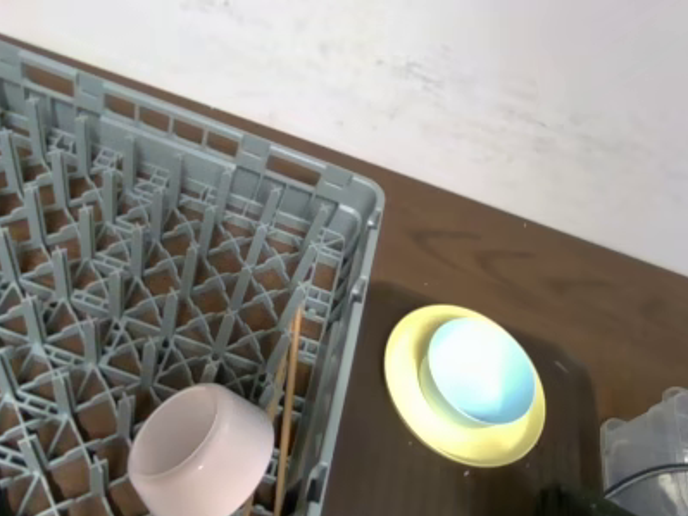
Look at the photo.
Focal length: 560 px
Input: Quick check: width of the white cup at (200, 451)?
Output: 10.8 cm
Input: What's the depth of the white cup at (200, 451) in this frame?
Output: 39.6 cm
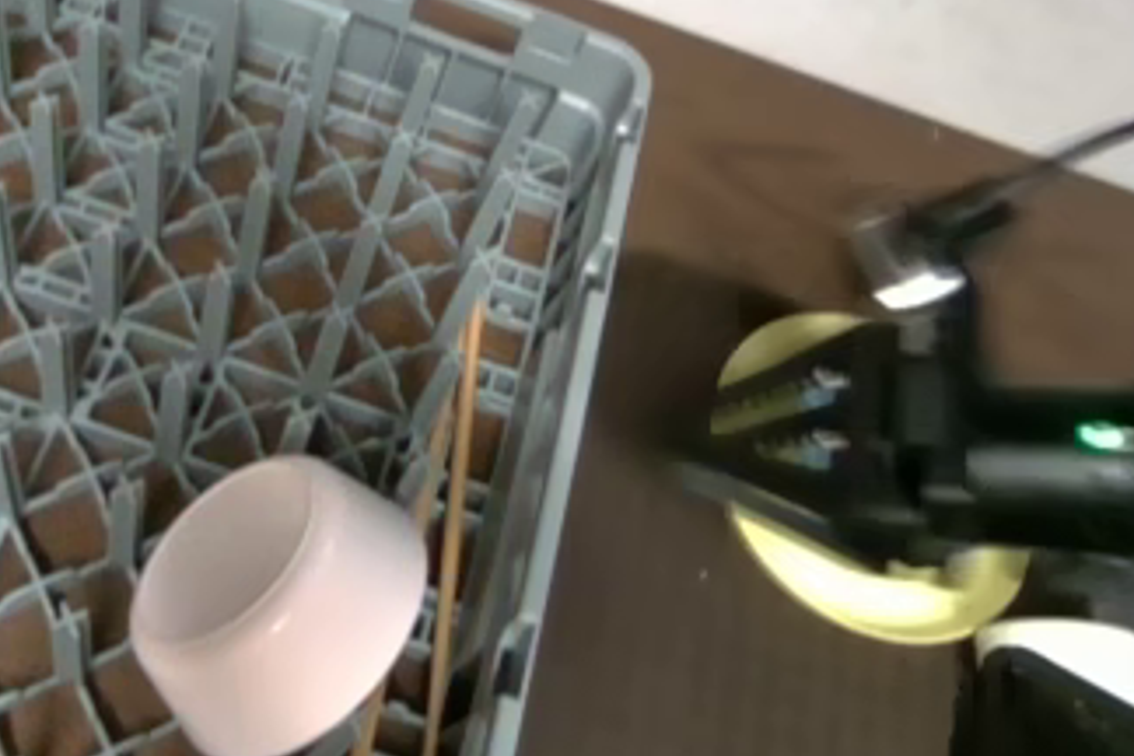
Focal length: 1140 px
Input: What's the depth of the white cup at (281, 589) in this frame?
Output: 39.5 cm
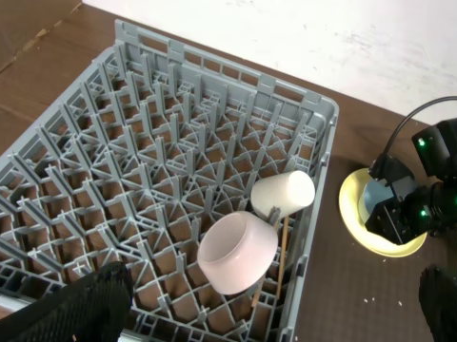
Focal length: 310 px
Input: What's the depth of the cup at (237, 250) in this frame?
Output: 39.4 cm
